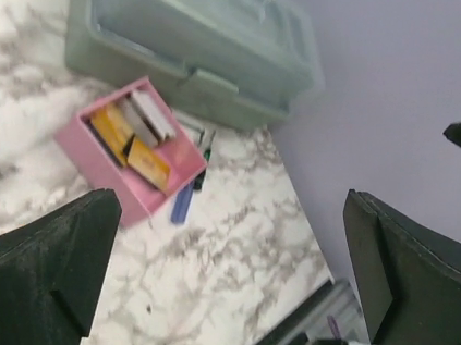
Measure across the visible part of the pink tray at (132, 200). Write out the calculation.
Actual span ~ 16.2 cm
Edges: (90, 181), (173, 119)
Apparent span = sqrt((173 - 90)**2 + (181 - 119)**2) = 104 px
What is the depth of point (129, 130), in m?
0.672
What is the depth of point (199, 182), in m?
0.751
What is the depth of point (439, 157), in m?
0.804
